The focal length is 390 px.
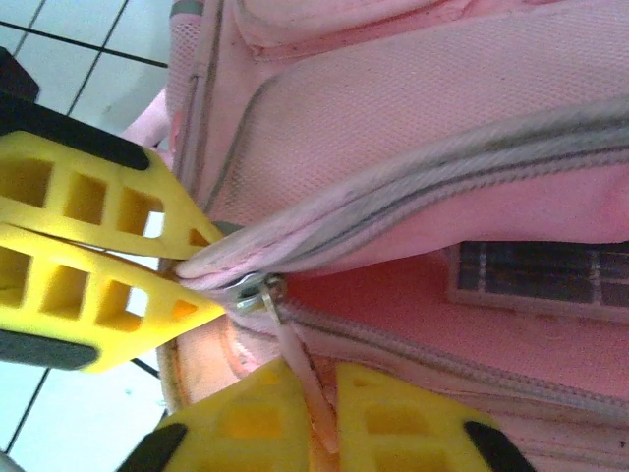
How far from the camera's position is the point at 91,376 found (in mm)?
258

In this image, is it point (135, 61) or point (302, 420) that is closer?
point (302, 420)

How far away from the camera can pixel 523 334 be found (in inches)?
3.90

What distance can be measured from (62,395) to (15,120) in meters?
0.249

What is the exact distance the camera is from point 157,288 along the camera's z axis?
94 mm

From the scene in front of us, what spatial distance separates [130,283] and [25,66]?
380 millimetres

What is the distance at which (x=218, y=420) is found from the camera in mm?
66

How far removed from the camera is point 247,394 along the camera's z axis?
2.92 inches

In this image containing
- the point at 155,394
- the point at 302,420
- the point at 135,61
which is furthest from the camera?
the point at 135,61

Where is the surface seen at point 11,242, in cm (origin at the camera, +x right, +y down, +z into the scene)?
(-6.1, 0.0, 7.8)

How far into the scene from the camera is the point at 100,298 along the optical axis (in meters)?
0.087

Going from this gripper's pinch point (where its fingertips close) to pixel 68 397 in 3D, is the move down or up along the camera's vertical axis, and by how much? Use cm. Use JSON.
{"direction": "down", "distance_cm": 7.2}

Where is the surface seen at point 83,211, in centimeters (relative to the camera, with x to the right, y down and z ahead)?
(-5.3, -0.6, 8.8)

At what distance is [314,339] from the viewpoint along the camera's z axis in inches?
3.36

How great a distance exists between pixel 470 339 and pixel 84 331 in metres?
0.093

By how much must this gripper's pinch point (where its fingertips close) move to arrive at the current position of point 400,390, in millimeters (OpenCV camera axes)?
(14, -6, -19)

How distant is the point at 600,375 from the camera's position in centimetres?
9.0

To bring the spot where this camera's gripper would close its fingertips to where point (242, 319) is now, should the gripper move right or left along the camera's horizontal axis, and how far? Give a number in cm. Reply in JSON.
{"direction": "left", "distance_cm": 2.0}

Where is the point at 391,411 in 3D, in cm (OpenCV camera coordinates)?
(1.4, 3.1, 7.1)

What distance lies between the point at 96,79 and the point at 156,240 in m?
0.298

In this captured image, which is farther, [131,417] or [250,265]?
[131,417]

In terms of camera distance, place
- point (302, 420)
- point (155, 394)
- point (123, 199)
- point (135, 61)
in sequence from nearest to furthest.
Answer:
1. point (302, 420)
2. point (123, 199)
3. point (155, 394)
4. point (135, 61)

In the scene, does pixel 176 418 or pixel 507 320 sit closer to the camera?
pixel 176 418

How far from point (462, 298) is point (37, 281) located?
0.102 meters

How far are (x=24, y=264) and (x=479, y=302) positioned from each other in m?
0.110

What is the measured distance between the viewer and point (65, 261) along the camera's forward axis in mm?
83

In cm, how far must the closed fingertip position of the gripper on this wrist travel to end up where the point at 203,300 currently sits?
3.6
